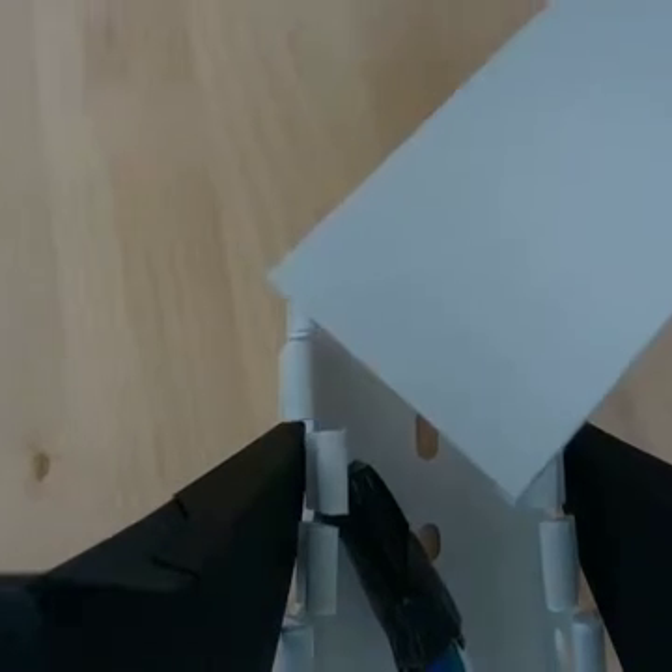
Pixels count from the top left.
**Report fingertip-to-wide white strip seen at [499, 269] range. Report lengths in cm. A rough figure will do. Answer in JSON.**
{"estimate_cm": 4}

